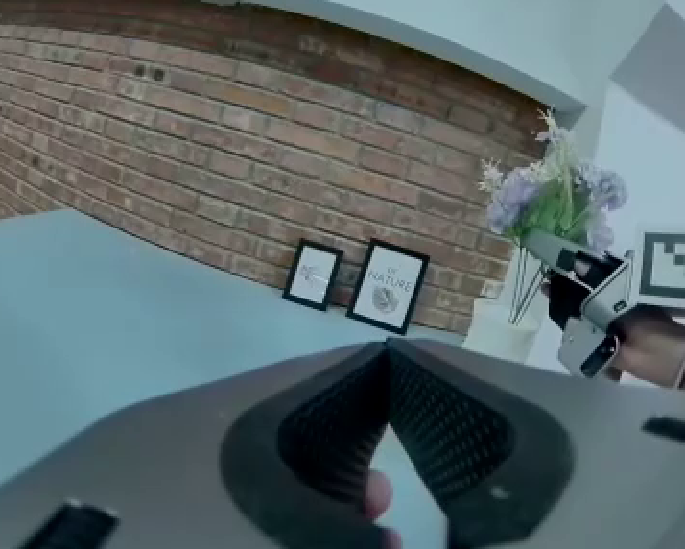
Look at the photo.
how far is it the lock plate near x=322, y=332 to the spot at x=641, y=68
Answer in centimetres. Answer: The camera can't see the lock plate from here.
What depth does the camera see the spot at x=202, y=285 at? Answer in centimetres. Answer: approx. 68 cm
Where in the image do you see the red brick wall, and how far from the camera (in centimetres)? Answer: x=156, y=118, 64 cm
